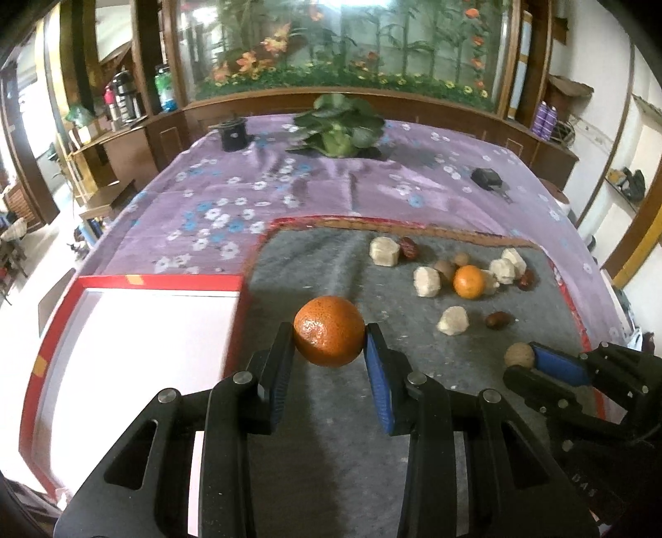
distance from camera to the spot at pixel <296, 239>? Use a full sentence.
Measured from the camera, the spot at pixel <296, 239> is 274 mm away.
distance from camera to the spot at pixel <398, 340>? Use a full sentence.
Measured from the camera, the spot at pixel <398, 340> is 204 mm away.
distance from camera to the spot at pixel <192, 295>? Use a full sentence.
Measured from the camera, the spot at pixel <192, 295> is 227 mm away.
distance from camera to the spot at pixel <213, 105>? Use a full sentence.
Measured from the camera, the spot at pixel <213, 105> is 1068 mm away.
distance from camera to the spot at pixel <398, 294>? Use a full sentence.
Measured from the camera, the spot at pixel <398, 294> is 236 mm away.
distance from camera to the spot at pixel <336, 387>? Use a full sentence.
Measured from the camera, the spot at pixel <336, 387> is 176 mm away.
